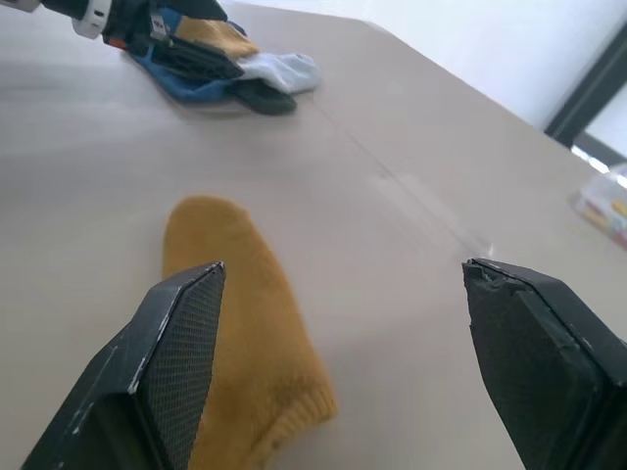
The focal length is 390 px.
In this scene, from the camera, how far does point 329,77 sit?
50.2 cm

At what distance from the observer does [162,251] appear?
0.737 ft

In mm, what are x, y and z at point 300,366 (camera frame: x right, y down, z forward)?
(-4, 61, 178)

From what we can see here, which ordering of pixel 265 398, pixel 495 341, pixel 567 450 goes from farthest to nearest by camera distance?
pixel 265 398
pixel 495 341
pixel 567 450

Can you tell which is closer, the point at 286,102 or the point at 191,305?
the point at 191,305

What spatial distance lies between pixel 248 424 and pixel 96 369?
0.11 m

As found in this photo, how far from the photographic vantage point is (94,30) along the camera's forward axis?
0.29 m

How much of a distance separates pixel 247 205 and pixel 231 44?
8.74 inches

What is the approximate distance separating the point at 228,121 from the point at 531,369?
332 millimetres

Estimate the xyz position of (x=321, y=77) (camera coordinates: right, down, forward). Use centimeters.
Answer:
(1.8, -20.2, 49.4)

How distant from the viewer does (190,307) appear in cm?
7.8

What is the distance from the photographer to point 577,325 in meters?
0.06

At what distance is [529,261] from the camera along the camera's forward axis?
32.5cm

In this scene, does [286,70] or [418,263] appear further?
[286,70]

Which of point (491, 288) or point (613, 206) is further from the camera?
point (613, 206)

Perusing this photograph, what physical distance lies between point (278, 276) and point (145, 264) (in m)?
0.07

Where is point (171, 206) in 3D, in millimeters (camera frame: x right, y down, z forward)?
(-90, -19, 254)

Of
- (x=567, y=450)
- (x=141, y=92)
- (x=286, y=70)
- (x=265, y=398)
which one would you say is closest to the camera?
(x=567, y=450)

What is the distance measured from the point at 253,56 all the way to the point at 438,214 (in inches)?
10.40

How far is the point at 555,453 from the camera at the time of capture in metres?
0.06

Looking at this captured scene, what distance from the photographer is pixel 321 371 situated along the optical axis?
0.598ft

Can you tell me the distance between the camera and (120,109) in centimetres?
31.9

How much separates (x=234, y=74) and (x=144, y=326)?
0.33m
